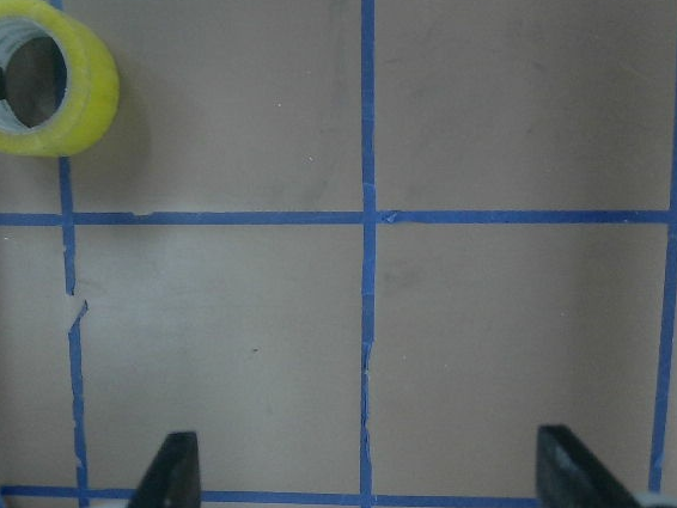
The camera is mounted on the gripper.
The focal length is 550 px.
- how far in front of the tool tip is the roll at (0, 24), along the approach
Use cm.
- 25.5 cm.
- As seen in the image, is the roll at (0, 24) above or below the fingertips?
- Above.
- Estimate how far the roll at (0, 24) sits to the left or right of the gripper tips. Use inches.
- Left: 9.6 in.
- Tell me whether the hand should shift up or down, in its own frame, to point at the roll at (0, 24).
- Up.
